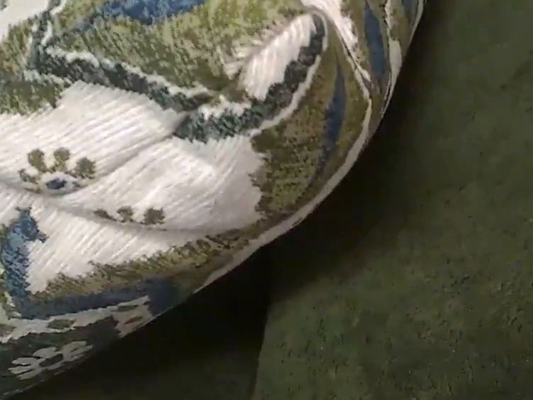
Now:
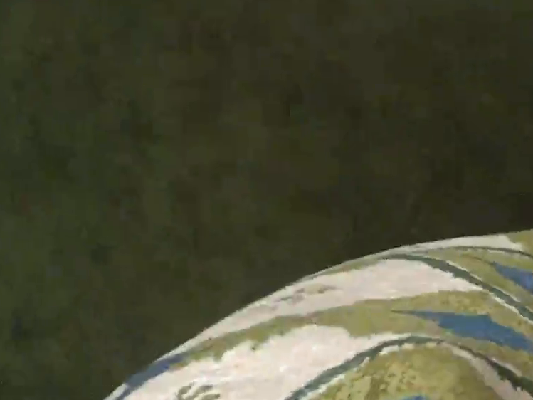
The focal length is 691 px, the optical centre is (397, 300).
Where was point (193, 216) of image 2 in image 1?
out of view
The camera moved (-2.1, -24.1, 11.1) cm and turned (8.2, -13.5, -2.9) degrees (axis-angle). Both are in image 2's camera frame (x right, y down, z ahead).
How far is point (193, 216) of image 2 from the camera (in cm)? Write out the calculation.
Same point in image 1: out of view, so can't triangulate
Estimated depth ≈ 61.2 cm
